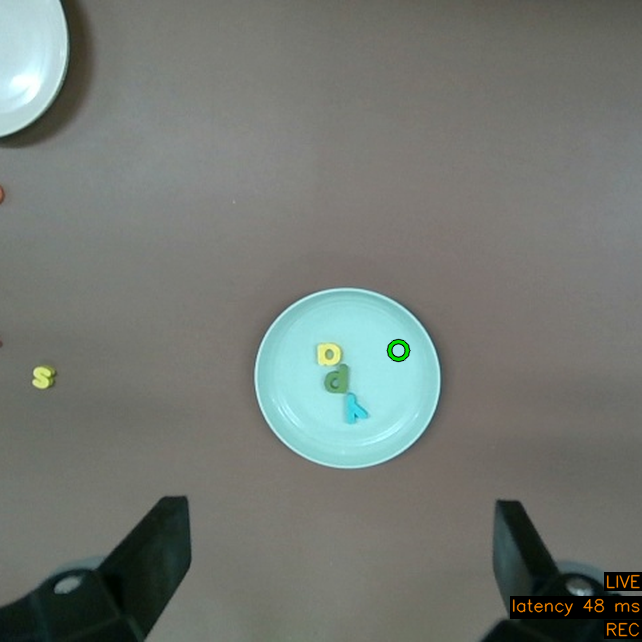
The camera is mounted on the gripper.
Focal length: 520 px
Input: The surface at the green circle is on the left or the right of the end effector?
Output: right
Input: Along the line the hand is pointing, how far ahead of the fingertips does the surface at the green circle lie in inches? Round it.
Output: 16 in
